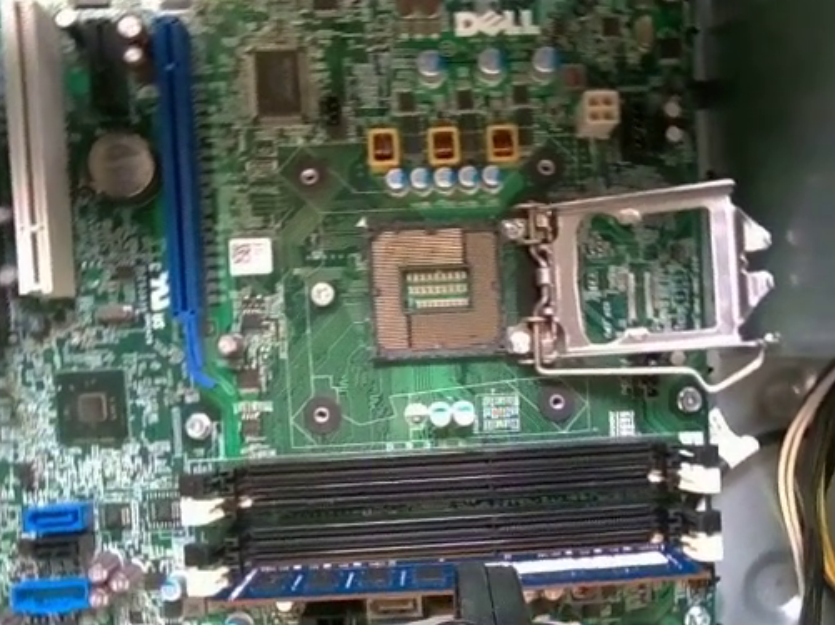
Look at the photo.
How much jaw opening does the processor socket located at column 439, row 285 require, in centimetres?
3.9
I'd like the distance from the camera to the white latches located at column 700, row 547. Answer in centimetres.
19.7
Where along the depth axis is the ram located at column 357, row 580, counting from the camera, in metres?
0.194
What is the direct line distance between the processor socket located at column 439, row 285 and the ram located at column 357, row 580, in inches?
3.7
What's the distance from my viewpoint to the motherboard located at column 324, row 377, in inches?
8.3
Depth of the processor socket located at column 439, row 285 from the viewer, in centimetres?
20.9
